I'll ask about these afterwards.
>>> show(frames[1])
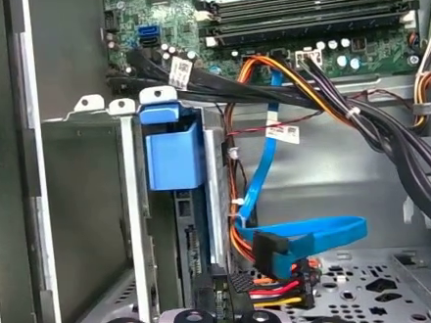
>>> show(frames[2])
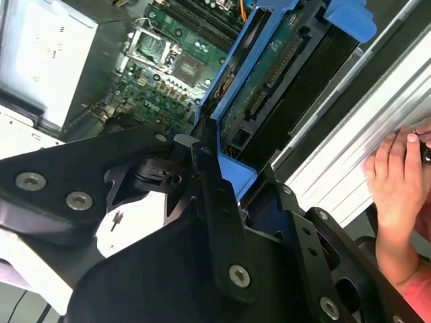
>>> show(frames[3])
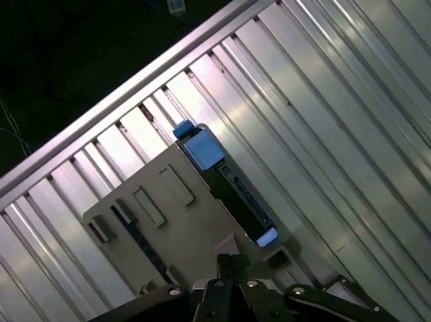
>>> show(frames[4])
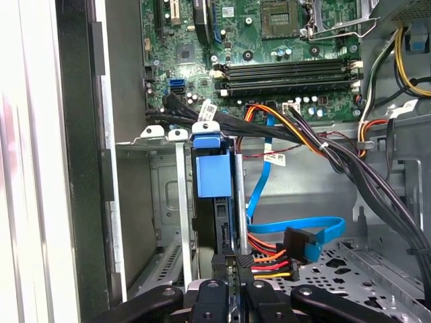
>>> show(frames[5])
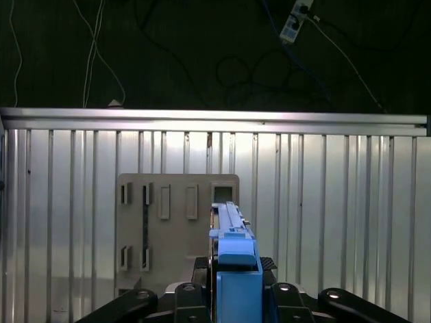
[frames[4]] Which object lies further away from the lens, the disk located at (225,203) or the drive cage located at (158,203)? I'd go with the drive cage.
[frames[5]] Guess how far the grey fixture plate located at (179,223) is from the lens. The grey fixture plate located at (179,223) sits about 18.3 inches away.
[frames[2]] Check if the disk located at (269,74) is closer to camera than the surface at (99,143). no
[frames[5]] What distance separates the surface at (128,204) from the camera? I'd say 18.4 inches.
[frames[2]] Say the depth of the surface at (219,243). Maybe 2.7 inches.
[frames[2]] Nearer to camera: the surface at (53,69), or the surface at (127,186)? The surface at (127,186) is in front.
